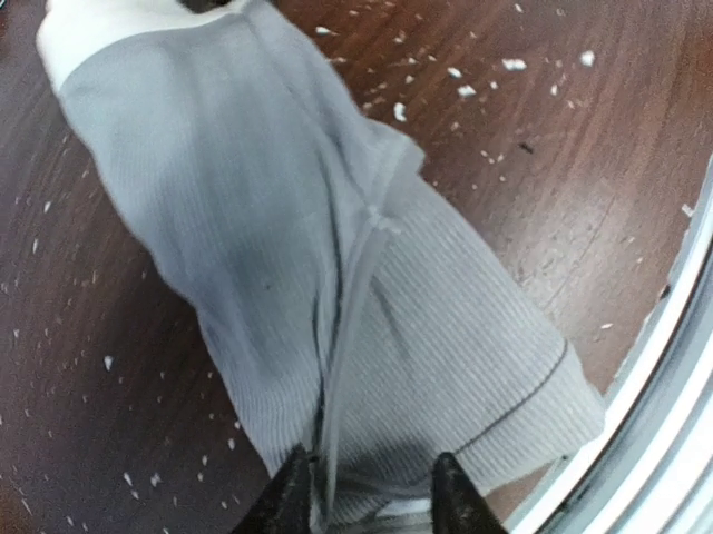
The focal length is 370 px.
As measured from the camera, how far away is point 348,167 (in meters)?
0.10

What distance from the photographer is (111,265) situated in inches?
4.76

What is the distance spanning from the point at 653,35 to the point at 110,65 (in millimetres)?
222

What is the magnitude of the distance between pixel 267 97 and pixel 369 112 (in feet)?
0.11

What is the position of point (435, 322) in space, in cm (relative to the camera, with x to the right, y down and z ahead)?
(1.8, 1.2, 9.8)

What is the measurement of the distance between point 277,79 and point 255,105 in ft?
0.04

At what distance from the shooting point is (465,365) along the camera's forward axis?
0.312 ft

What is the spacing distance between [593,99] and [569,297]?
73mm

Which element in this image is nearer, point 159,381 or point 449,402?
point 449,402

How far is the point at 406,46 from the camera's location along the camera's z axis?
114mm

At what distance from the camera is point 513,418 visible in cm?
8.9

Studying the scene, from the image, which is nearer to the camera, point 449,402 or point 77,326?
point 449,402

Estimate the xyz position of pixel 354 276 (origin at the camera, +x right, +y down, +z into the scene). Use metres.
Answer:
(-0.003, 0.000, 0.102)

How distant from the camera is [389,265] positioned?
0.331 ft

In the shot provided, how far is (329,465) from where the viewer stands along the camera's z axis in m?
0.10

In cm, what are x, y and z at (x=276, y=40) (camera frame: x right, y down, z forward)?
(-3.1, -8.2, 10.9)

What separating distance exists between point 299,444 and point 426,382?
41 millimetres

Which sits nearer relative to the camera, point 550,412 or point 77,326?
point 550,412

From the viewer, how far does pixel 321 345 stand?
4.03 inches

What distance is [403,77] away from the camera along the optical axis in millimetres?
114

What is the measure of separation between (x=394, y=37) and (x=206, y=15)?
76mm
